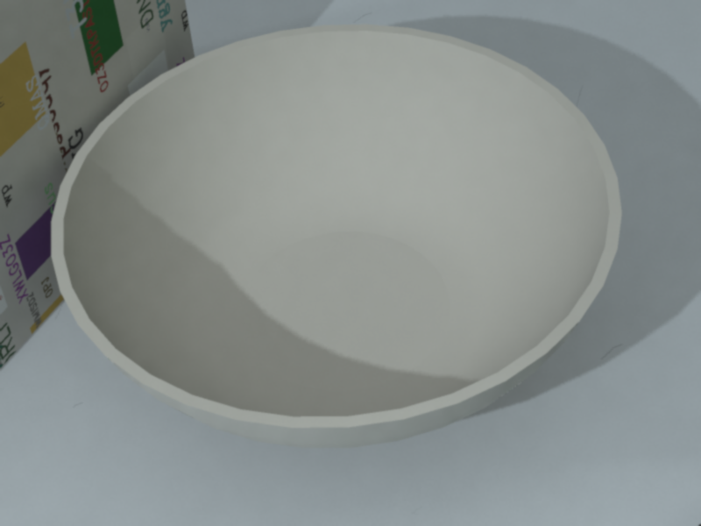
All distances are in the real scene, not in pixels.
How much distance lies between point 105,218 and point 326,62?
0.263 feet

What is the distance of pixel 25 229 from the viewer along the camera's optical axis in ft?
1.24

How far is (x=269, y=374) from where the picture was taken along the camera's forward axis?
37.9cm

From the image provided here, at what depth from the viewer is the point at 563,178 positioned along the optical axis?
38.4 centimetres

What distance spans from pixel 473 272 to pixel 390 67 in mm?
64

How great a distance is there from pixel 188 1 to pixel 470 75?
13.6 cm

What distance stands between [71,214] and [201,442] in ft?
0.22

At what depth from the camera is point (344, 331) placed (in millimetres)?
388

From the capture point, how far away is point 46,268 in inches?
15.48

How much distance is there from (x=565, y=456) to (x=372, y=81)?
0.406 ft

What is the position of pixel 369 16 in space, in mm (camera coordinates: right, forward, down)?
(6, 488, -83)

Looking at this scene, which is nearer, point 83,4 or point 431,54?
point 83,4

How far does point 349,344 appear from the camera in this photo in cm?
38.5

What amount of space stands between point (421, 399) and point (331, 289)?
1.84 inches

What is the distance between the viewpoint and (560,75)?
46.1 cm

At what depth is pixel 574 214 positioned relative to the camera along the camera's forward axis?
377 mm

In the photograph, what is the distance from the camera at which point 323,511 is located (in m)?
0.35

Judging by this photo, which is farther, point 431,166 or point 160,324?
point 431,166

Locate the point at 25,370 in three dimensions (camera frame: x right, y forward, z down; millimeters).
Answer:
(-87, 390, 29)

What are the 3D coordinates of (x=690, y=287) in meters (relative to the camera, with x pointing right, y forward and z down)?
(0.093, 0.397, 0.007)

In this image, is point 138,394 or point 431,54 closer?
point 138,394
